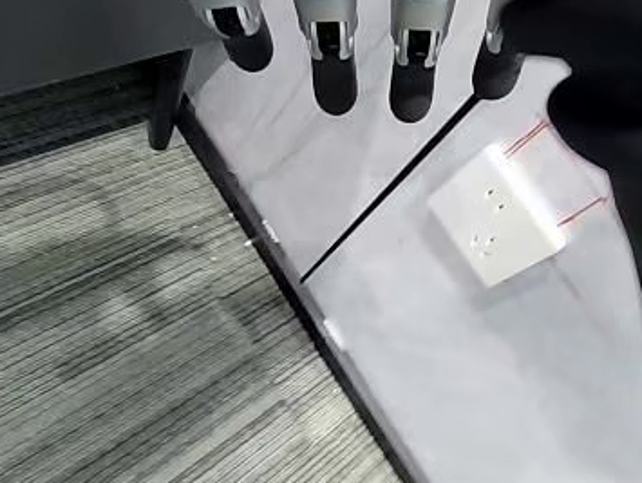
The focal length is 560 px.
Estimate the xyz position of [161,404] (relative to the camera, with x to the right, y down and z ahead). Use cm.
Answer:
(-17.2, 17.8, 67.2)

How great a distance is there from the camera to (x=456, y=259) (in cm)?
47.0

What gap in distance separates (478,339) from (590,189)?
19.6cm

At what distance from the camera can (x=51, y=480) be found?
621mm

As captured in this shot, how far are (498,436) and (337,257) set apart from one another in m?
0.246

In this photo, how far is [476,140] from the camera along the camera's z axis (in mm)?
399

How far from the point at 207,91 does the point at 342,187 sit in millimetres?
268

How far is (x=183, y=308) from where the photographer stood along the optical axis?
0.718 metres

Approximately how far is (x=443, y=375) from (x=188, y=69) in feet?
1.622

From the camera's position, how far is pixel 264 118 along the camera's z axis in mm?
642

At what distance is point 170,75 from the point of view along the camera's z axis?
704 mm

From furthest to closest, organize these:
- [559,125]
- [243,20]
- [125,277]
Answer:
[125,277]
[243,20]
[559,125]

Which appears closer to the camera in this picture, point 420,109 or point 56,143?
point 420,109

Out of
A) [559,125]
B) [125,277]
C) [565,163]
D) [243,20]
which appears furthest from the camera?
[125,277]

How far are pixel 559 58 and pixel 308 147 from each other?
1.764ft

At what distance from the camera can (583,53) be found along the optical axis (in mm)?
59

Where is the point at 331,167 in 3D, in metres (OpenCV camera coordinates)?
(0.012, -0.075, 0.571)

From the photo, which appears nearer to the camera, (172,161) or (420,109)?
(420,109)

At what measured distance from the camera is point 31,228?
0.707 metres

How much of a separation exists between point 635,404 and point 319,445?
0.406 metres

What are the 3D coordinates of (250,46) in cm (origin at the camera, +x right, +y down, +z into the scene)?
(-1.9, -5.4, 15.5)

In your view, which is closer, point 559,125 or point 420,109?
point 559,125

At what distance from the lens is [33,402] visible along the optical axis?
64.2 cm
